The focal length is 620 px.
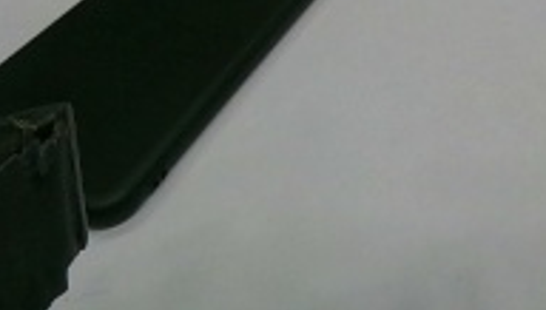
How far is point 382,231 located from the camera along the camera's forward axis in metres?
0.182

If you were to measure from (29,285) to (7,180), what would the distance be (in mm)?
14

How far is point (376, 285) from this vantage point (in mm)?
171

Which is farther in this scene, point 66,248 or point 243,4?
point 243,4

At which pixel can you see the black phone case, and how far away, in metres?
(149,52), 0.223 metres

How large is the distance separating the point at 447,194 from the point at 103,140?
4.25 inches

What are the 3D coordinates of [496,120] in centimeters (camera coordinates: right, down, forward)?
(7.7, -1.2, 20.7)

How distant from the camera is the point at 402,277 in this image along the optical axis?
6.79 inches

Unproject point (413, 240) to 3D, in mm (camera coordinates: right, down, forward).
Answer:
(41, 25, 180)

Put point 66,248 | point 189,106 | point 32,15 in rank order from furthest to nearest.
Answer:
point 32,15 > point 189,106 > point 66,248

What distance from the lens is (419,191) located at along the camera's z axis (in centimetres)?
19.0

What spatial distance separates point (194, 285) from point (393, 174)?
0.227ft

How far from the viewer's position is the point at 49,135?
82mm

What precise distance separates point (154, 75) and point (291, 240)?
0.252ft

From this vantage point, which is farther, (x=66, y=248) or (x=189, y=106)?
(x=189, y=106)

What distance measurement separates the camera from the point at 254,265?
0.177 metres

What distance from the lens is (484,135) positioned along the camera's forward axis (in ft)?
0.667

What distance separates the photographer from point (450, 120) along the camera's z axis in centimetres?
20.8
